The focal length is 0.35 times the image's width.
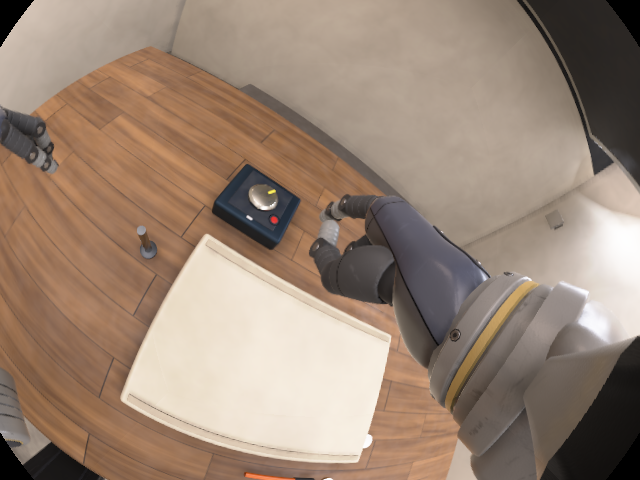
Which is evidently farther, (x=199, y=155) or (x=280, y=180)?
(x=280, y=180)

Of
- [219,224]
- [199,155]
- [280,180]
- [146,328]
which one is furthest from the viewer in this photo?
[280,180]

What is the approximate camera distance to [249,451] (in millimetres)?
262

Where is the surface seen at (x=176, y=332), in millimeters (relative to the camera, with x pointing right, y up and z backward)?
(-237, -153, -297)

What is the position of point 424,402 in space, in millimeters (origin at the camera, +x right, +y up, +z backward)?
(342, -532, -546)

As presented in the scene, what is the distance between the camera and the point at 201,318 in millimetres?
331

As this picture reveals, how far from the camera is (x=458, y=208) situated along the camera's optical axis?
2025 millimetres

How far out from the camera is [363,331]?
49.9cm

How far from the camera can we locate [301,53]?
1.33m

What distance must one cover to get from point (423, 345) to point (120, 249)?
0.47 metres

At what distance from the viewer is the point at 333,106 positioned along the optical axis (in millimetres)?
1651

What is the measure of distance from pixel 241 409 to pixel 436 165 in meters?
2.12

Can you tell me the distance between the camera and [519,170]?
55.97 inches

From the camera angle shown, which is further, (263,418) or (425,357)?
(263,418)

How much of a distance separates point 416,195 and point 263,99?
5.519 feet

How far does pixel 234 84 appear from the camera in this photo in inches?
65.09

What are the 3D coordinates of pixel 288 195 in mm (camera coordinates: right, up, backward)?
(-72, 101, -501)

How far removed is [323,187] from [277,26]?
1.62 metres

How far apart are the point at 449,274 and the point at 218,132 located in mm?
637

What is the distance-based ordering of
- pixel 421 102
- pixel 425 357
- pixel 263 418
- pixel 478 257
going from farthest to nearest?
pixel 478 257, pixel 421 102, pixel 263 418, pixel 425 357

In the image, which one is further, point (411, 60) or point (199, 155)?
point (411, 60)

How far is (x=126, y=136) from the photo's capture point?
36.7cm

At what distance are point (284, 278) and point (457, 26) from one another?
1.86 m
